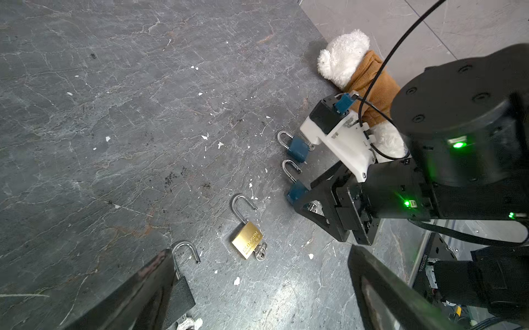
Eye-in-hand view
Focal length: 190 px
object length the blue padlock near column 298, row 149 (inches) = 2.4
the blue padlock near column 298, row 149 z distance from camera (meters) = 0.326
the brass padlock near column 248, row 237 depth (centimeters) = 23.2
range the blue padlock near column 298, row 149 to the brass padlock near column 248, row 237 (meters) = 0.163
